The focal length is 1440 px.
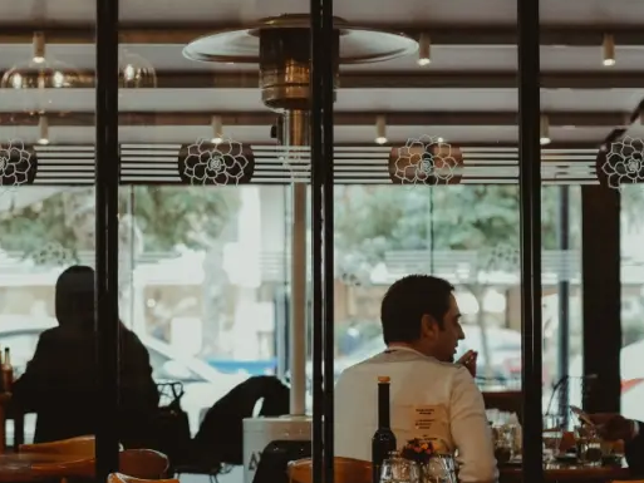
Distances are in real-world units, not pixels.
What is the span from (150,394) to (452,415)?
4.21 feet

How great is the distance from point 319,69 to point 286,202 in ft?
1.70

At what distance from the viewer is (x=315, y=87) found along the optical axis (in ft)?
17.9

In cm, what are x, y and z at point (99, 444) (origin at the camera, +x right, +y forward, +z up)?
(-83, 531, -76)

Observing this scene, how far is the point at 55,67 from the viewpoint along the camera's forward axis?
546 centimetres

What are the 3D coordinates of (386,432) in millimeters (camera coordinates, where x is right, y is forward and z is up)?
(186, 4221, -557)

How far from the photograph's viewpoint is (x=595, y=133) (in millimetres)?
5765

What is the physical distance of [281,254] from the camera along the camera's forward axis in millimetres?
5472

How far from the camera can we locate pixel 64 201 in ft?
17.7

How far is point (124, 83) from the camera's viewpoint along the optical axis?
17.8ft

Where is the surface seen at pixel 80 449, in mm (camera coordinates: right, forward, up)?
(-897, 5312, -777)

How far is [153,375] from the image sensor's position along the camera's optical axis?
17.7 feet

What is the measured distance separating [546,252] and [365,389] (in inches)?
45.2

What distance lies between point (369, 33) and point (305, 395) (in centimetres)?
142

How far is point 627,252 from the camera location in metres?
5.76

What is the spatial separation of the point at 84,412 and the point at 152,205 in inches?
32.3

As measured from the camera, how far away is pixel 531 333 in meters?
5.54

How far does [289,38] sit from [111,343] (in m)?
1.35
